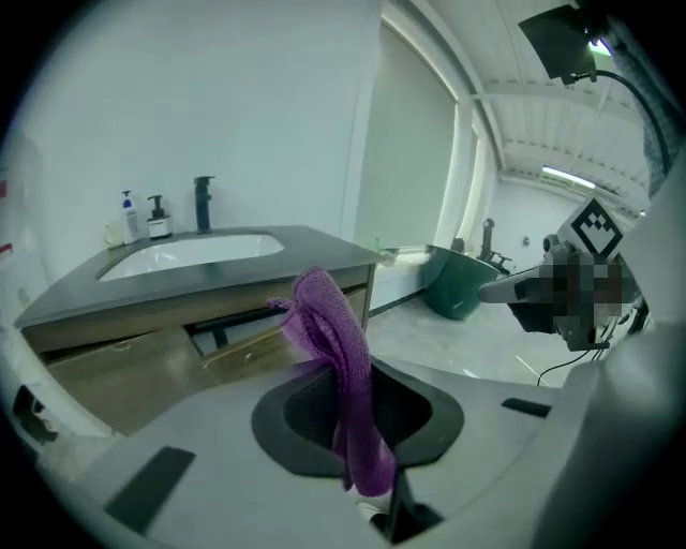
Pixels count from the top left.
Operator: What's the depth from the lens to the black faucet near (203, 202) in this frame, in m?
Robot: 0.397
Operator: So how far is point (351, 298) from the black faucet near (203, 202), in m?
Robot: 0.562
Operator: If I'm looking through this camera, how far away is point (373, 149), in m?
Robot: 0.920
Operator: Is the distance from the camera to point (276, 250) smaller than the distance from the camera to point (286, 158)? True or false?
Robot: True.
